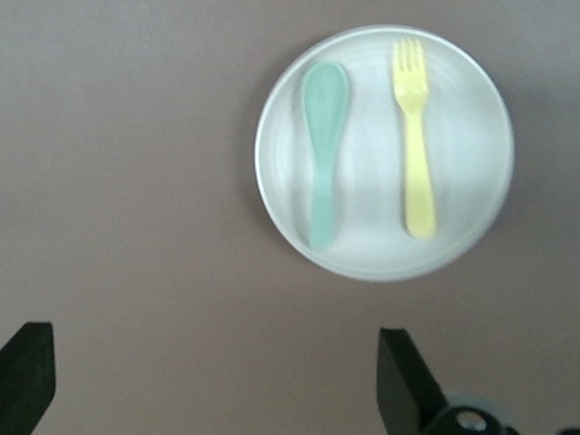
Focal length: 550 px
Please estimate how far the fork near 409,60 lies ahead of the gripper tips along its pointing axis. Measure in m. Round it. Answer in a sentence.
In the pointing direction, the distance still to close between the jaws and the fork near 409,60 is 0.28 metres.

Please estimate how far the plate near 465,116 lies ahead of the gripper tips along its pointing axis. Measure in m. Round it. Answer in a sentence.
In the pointing direction, the distance still to close between the jaws and the plate near 465,116 is 0.28 metres.

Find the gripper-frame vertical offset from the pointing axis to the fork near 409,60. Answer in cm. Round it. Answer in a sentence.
The up/down move of the end effector in its own frame that lines it up with the fork near 409,60 is 11 centimetres up.

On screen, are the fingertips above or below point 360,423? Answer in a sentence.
In the picture, the fingertips are above point 360,423.

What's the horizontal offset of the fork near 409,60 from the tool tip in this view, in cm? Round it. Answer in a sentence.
Centering the tool tip on the fork near 409,60 calls for a sideways translation of 13 centimetres right.

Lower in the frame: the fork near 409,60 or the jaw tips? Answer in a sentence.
In the frame, the jaw tips appear lower than the fork near 409,60.

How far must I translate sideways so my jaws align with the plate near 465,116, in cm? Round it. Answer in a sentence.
The left-right offset of the plate near 465,116 with respect to the end effector is 18 centimetres right.

